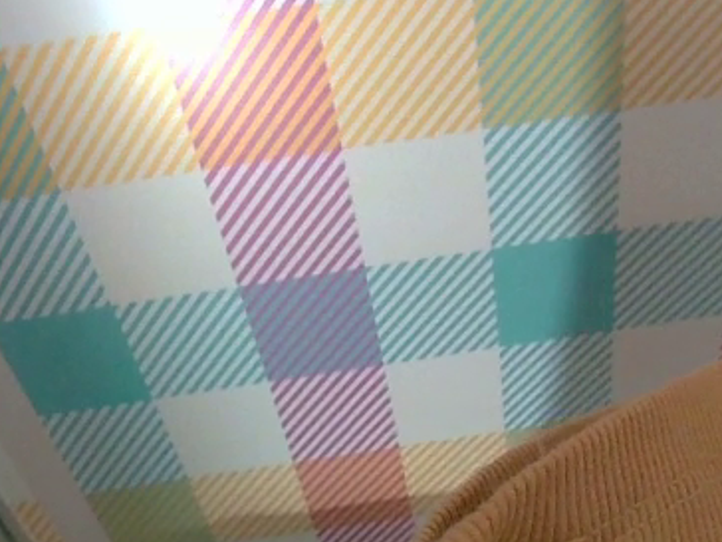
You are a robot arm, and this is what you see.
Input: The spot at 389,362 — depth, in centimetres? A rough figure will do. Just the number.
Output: 58
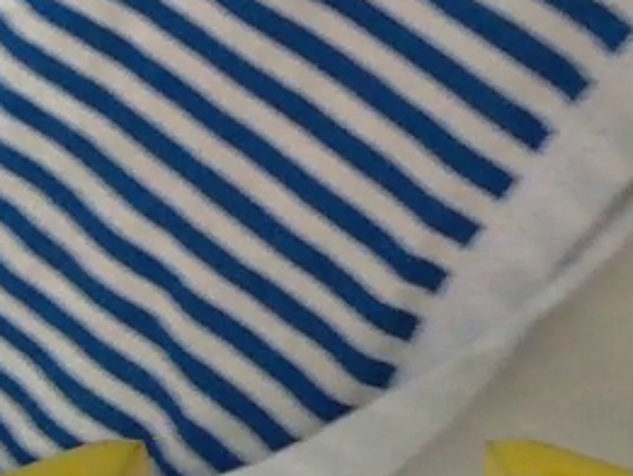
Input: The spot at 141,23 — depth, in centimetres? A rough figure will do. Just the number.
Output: 16
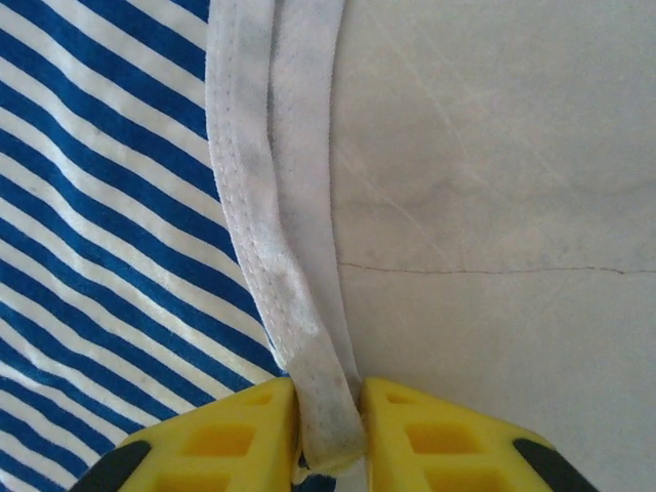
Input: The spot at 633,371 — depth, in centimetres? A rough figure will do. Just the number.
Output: 8
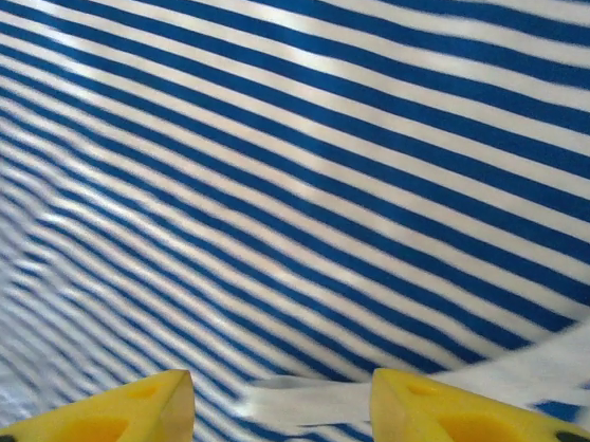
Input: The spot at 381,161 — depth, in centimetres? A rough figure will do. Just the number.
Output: 13
